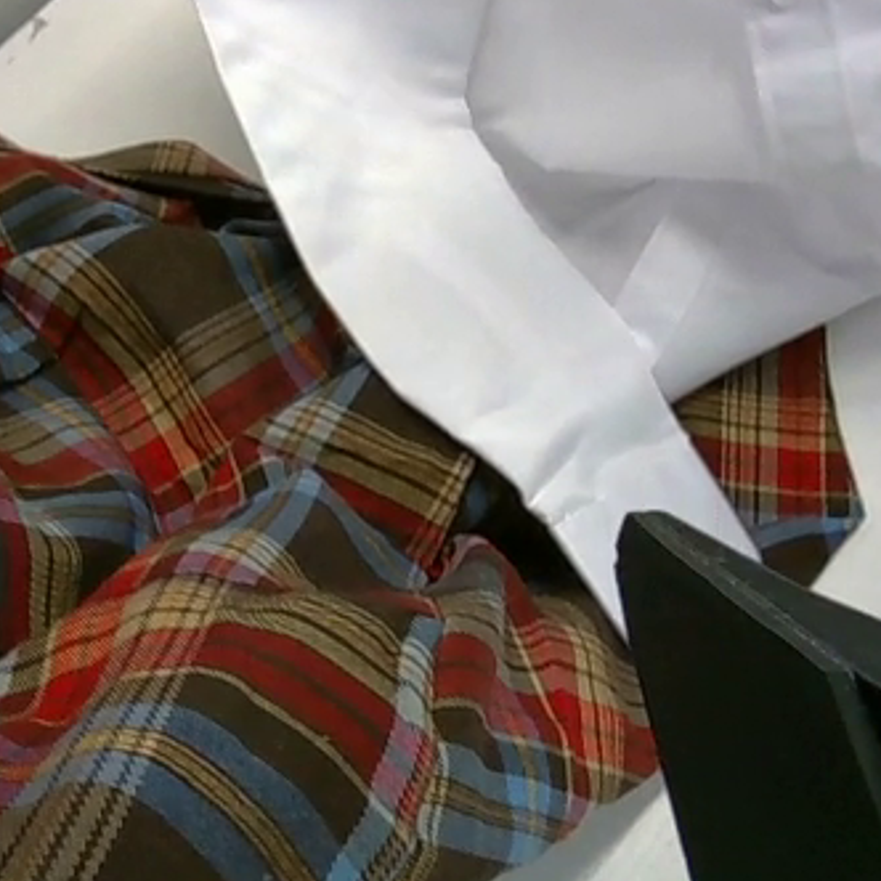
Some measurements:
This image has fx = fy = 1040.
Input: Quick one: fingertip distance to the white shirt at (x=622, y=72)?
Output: Roughly 0.309 meters
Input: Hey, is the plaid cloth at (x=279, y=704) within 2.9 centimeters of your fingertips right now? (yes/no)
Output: No
